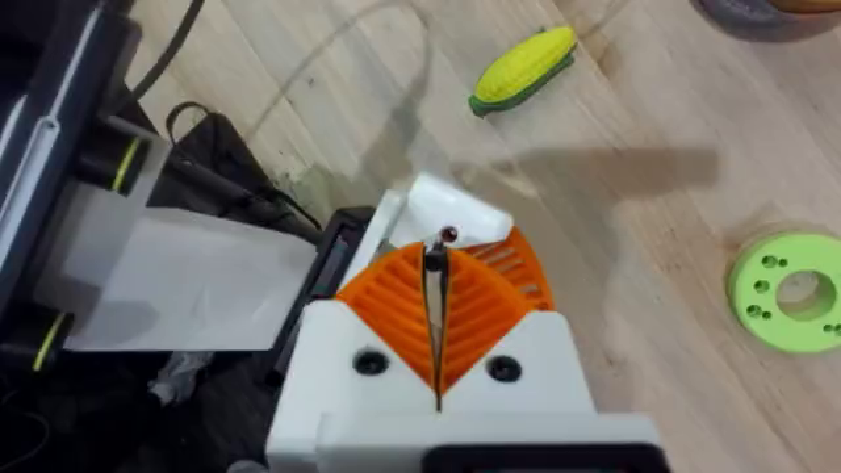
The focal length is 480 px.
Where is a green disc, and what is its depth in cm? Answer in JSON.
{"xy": [786, 310], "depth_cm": 35.7}
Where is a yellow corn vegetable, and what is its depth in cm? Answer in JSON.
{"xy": [539, 58], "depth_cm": 35.2}
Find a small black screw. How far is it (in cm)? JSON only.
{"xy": [503, 367], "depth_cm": 13.0}
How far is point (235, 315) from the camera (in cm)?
21.0
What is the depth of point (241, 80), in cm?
43.7
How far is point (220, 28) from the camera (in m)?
0.43
